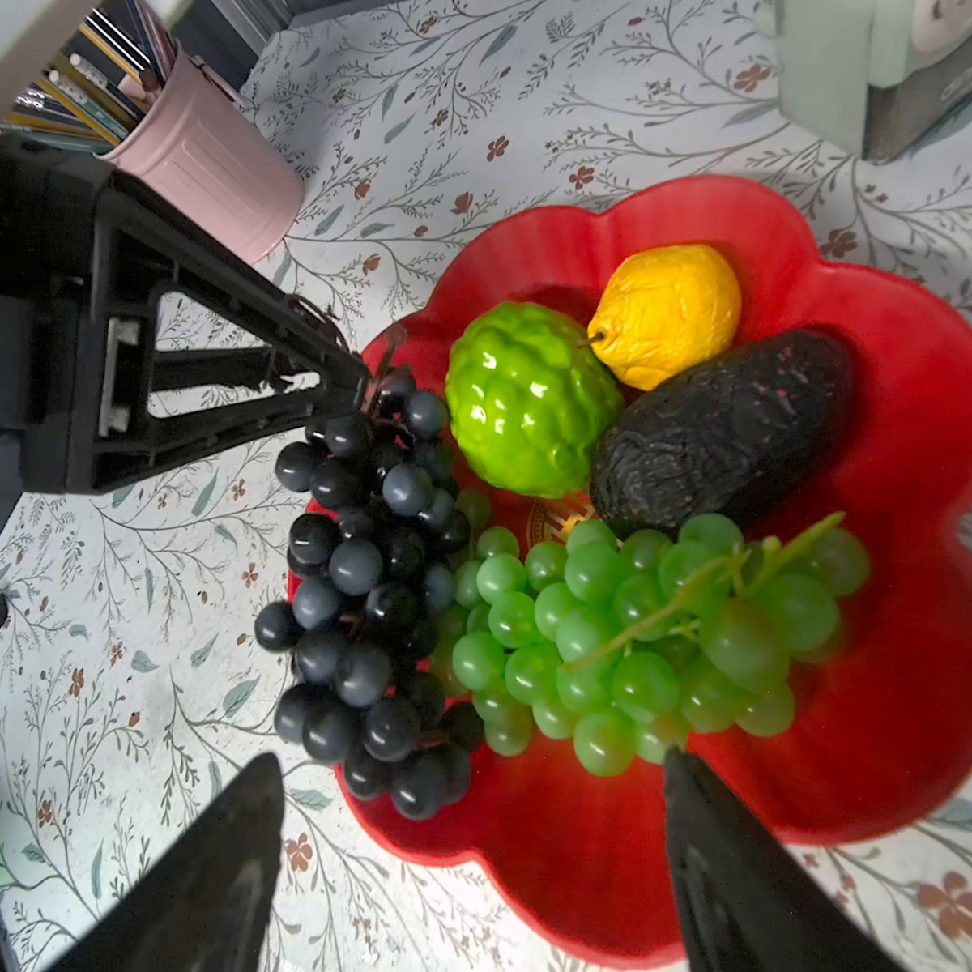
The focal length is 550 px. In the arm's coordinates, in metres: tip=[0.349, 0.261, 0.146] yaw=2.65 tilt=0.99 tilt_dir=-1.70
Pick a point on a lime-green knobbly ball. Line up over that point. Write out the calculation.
Lime-green knobbly ball: pixel (535, 399)
Spot straight below the gripper: (602, 767)
Gap right in the image: about -0.010 m
Gap up in the image: about 0.112 m
Image right, in the arm's axes = (cos(yaw), sin(yaw)) = (cos(2.65), sin(2.65)) = (-0.882, 0.472)
Image up, in the arm's axes = (-sin(yaw), cos(yaw)) = (-0.472, -0.882)
Move = gap right * image right + gap up * image up = -0.010 * (-0.882, 0.472) + 0.112 * (-0.472, -0.882) = (-0.044, -0.104) m
Goal = tip + move = (0.349, 0.261) + (-0.044, -0.104) = (0.305, 0.157) m
Distance to move = sqrt((-0.044)^2 + (-0.104)^2) = 0.113 m
Lined up already (within 0.02 m)? 0.113 >= 0.02, so no
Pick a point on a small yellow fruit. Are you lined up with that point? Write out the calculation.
Small yellow fruit: pixel (664, 321)
Spot straight below the gripper: (602, 767)
Gap right in the image: about 0.038 m
Gap up in the image: about 0.130 m
Image right, in the arm's axes = (cos(yaw), sin(yaw)) = (cos(2.65), sin(2.65)) = (-0.882, 0.472)
Image up, in the arm's axes = (-sin(yaw), cos(yaw)) = (-0.472, -0.882)
Move = gap right * image right + gap up * image up = 0.038 * (-0.882, 0.472) + 0.130 * (-0.472, -0.882) = (-0.095, -0.097) m
Goal = tip + move = (0.349, 0.261) + (-0.095, -0.097) = (0.254, 0.164) m
Distance to move = sqrt((-0.095)^2 + (-0.097)^2) = 0.136 m
Lined up (within 0.02 m)? 0.136 >= 0.02, so no
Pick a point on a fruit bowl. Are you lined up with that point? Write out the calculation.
Fruit bowl: pixel (886, 740)
Spot straight below the gripper: (602, 767)
Gap right in the image: about 0.071 m
Gap up in the image: about 0.006 m
Image right, in the arm's axes = (cos(yaw), sin(yaw)) = (cos(2.65), sin(2.65)) = (-0.882, 0.472)
Image up, in the arm's axes = (-sin(yaw), cos(yaw)) = (-0.472, -0.882)
Move = gap right * image right + gap up * image up = 0.071 * (-0.882, 0.472) + 0.006 * (-0.472, -0.882) = (-0.065, 0.028) m
Goal = tip + move = (0.349, 0.261) + (-0.065, 0.028) = (0.284, 0.289) m
Distance to move = sqrt((-0.065)^2 + 0.028^2) = 0.071 m
Lined up (within 0.02 m)? 0.071 >= 0.02, so no
